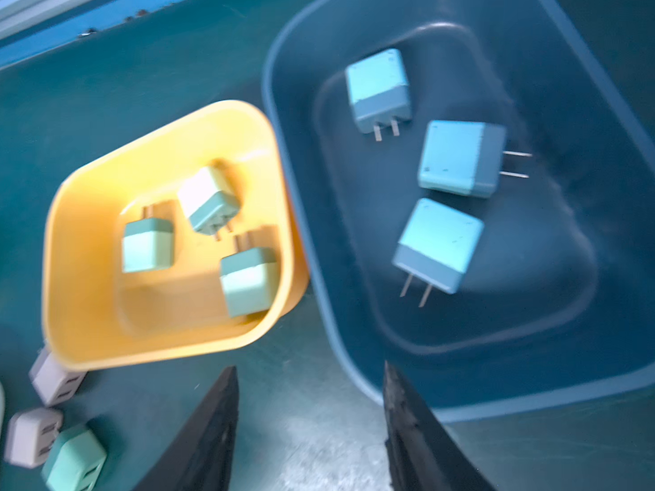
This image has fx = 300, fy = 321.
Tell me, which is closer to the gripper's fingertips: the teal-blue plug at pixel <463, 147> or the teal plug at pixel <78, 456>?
The teal-blue plug.
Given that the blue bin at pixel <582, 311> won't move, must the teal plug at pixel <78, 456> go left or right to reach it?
Right.
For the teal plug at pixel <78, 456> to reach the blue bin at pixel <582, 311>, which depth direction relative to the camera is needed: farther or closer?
Closer.
